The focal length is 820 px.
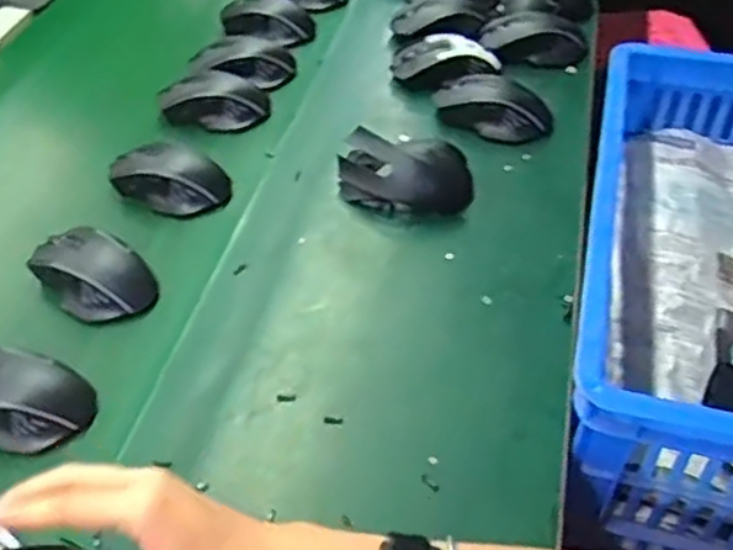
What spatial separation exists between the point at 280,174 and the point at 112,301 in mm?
209

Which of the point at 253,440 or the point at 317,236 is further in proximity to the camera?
the point at 317,236

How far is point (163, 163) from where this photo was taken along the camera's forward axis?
0.754 meters

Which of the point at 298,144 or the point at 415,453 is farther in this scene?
the point at 298,144

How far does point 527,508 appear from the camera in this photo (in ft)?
1.757

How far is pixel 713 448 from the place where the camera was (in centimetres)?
53.3

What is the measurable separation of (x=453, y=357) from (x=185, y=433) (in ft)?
0.670

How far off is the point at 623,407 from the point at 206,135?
1.703 ft

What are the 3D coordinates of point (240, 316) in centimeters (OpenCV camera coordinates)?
(-10.2, 3.4, 66.1)

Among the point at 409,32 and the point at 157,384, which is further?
the point at 409,32

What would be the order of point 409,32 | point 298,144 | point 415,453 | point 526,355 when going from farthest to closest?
1. point 409,32
2. point 298,144
3. point 526,355
4. point 415,453

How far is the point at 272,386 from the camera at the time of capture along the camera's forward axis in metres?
0.601

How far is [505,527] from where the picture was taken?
0.528 metres

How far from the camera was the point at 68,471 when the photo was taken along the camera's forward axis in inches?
16.64

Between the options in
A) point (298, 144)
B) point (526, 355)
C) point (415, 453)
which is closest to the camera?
point (415, 453)

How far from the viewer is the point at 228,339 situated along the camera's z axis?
64.4 centimetres

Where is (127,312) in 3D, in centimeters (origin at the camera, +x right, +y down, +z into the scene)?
(-19.4, 3.1, 65.6)

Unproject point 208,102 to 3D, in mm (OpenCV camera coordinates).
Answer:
(-164, -178, 839)

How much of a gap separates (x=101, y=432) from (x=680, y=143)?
2.089 ft

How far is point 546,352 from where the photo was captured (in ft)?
2.058

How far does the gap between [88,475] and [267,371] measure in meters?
0.207

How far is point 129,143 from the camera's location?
0.805 metres

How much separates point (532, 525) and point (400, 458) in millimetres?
95
